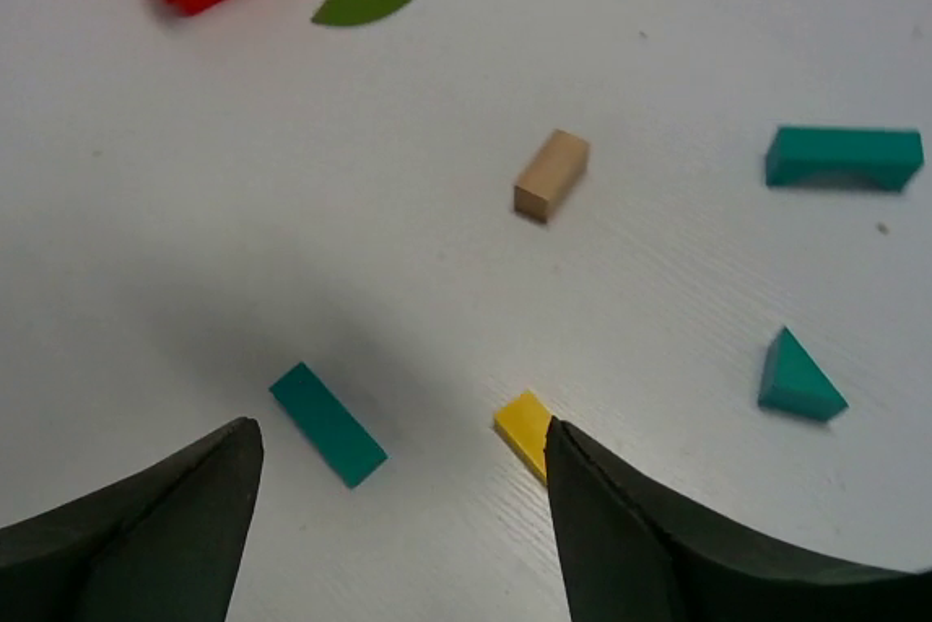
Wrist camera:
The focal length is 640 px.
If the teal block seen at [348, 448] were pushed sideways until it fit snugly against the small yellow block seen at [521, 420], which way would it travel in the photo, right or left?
Right.
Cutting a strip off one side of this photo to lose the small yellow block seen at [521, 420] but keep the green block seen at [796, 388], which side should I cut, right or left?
Left.
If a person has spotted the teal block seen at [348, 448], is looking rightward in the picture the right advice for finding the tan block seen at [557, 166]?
Yes.
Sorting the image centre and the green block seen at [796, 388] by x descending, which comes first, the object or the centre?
The object.
